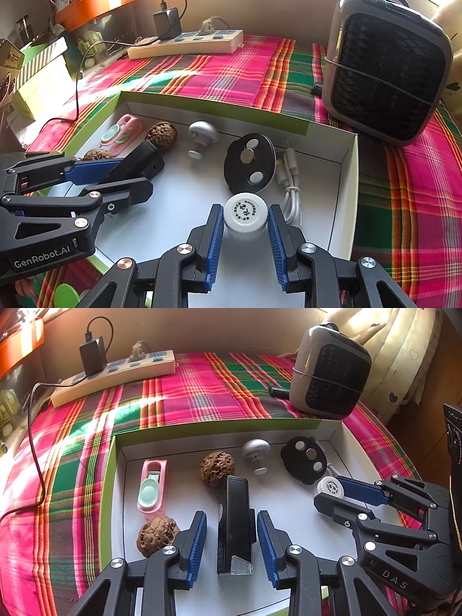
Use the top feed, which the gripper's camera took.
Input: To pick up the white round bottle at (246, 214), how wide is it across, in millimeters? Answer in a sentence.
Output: The true width of the white round bottle at (246, 214) is 26 millimeters.
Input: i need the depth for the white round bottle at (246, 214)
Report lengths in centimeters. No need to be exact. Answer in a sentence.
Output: In this image, the depth of the white round bottle at (246, 214) is roughly 11 centimeters.
